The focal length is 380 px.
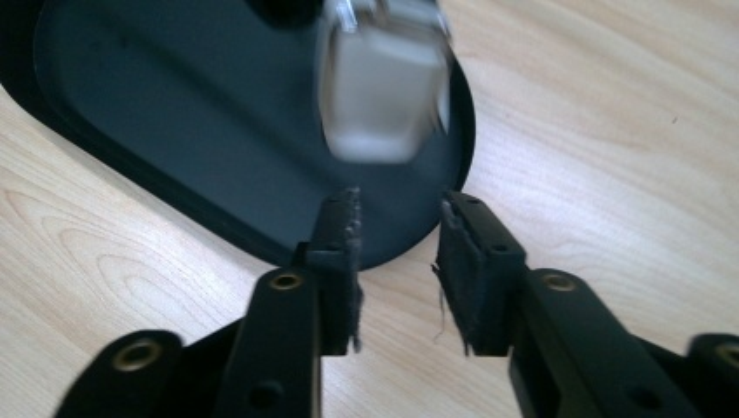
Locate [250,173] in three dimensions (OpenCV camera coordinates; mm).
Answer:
(-70, -21, 224)

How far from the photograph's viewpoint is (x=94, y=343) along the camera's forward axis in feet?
0.711

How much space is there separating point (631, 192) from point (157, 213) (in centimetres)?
27.6

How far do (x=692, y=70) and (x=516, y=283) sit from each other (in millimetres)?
239

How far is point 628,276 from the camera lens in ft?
0.681

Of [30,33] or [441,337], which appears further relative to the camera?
[30,33]

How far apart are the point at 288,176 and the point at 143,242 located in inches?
3.73

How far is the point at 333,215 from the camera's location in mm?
93

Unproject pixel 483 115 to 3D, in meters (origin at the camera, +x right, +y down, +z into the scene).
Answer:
(0.068, -0.055, 0.225)

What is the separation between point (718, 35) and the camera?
22.5cm

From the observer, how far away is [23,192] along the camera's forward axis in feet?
0.762

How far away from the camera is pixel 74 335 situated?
0.218 meters

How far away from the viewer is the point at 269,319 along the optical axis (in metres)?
0.062

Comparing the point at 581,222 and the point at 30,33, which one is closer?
the point at 581,222

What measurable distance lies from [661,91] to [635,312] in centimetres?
13.0

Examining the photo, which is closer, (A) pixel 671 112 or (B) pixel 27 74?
(A) pixel 671 112

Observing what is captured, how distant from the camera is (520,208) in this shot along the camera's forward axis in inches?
8.50
